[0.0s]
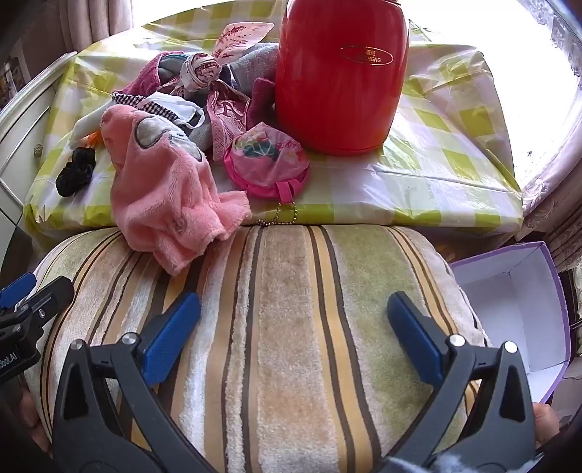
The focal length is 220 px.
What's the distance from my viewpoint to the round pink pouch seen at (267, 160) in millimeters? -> Around 178 mm.
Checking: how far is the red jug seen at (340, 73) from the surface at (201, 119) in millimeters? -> My estimate is 131 mm.
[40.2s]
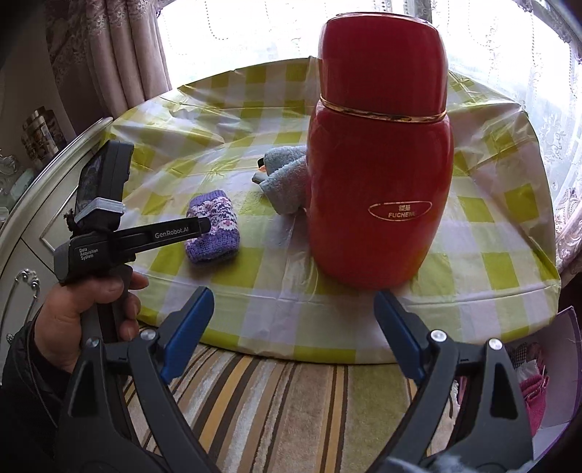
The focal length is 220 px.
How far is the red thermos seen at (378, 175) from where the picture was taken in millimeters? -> Around 126 mm.
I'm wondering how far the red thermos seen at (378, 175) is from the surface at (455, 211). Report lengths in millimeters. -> 232 mm or so.
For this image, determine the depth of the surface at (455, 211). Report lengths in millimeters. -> Looks like 264 mm.
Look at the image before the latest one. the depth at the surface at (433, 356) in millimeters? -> 61 mm or so.
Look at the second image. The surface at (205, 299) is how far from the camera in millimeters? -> Depth: 101 mm.
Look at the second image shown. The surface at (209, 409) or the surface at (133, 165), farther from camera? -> My answer is the surface at (133, 165).
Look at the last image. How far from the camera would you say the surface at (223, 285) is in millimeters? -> Its depth is about 242 mm.
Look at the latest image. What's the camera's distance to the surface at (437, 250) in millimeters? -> I'd estimate 229 mm.
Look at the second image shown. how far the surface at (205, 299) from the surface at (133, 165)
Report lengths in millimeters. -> About 464 mm apart.
